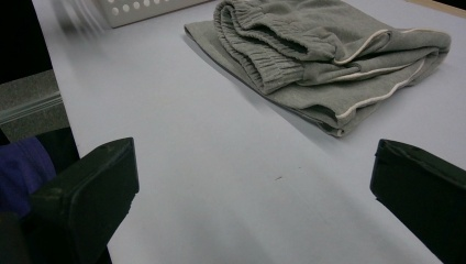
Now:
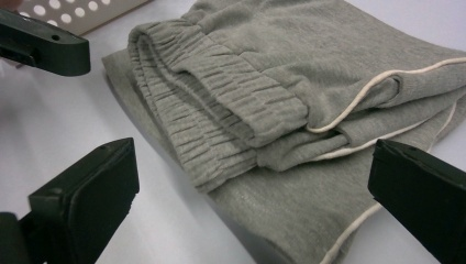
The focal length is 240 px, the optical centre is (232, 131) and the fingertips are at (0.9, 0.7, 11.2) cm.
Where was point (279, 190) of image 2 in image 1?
[315, 95]
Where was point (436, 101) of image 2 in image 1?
[412, 53]
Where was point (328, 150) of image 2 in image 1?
[347, 73]
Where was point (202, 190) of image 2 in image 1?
[269, 86]
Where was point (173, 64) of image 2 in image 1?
[245, 24]
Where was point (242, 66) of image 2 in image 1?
[292, 27]
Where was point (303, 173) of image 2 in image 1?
[330, 89]
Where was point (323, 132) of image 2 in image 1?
[343, 65]
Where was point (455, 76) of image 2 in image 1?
[422, 37]
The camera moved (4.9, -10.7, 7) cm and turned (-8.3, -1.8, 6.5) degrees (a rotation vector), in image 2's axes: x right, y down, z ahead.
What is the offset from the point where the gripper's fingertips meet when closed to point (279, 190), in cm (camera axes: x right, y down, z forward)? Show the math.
Same point in image 1: (315, 95)
Lens distortion: small
Corrected for the turn = (315, 95) rotated by (8.3, 1.8, -6.5) degrees = (320, 48)
Disparity in y = 48 - 190 = -142 px
Pixels from centre = 48 - 131 = -83 px
Depth = (focal length * move down - pixels from centre * move ahead) / disparity = (240 * (-10.7) - (-83) * 7) / (-142) = (-2568 - (-581)) / (-142) = -1987 / (-142) = 14.0 cm
Right of the camera = (x - centre x) * depth / focal length = (279 - 232) * 14.0 / 240 = 2.7 cm
Down from the camera = (y - centre y) * depth / focal length = (190 - 131) * 14.0 / 240 = 3.4 cm
Offset = (right, down, depth) - fingertips = (2.7, 3.4, 14.0) - (0.9, 0.7, 11.2) = (1.8, 2.7, 2.8) cm
Would closing now pinch that exact spot? no
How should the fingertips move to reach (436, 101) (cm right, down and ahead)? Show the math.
Same point in image 1: (412, 53)
Lens distortion: small
Corrected for the turn = (412, 53) rotated by (8.3, 1.8, -6.5) degrees = (424, -13)
Disparity in y = -13 - 101 = -114 px
Pixels from centre = -13 - 131 = -144 px
Depth = (focal length * move down - pixels from centre * move ahead) / disparity = (240 * (-10.7) - (-144) * 7) / (-114) = (-2568 - (-1008)) / (-114) = -1560 / (-114) = 13.7 cm
Right of the camera ~ 11.8 cm
Down from the camera ~ -1.7 cm
Offset = (right, down, depth) - fingertips = (11.8, -1.7, 13.7) - (0.9, 0.7, 11.2) = (10.9, -2.4, 2.5) cm
Would closing now pinch that exact spot? no
